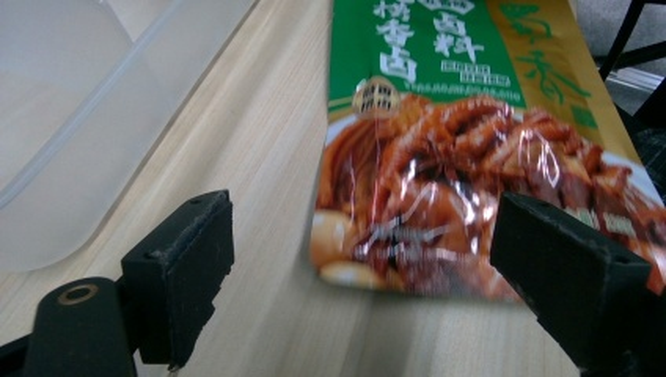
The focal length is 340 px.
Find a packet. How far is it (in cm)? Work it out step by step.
Pixel: (473, 113)
Edge pixels: (324, 150), (633, 150)
Size in pixels = 633 - 324 = 309 px
Physical size ≈ 14.5 cm
Distance = focal length * physical size / size in pixels = 340 * 14.5 / 309 = 16.0 cm
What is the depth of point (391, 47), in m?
0.18
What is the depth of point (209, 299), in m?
0.08
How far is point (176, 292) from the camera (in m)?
0.07
